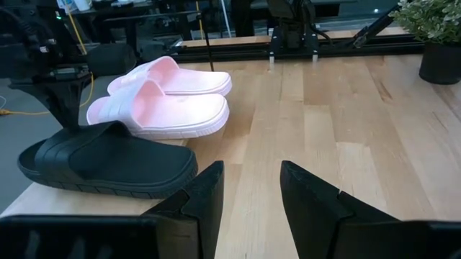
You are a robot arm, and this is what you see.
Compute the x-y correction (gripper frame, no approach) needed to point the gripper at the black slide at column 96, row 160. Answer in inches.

Go 7.7 inches to the left and 3.5 inches down.

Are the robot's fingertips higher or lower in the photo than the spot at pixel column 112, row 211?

In the photo, the robot's fingertips appear higher than the spot at pixel column 112, row 211.

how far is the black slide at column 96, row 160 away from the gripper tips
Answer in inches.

roughly 11.2 inches

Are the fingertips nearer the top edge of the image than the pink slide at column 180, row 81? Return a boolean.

False.

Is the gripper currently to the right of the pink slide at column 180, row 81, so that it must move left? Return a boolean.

True

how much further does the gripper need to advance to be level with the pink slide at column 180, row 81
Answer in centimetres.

36.9 centimetres ahead.

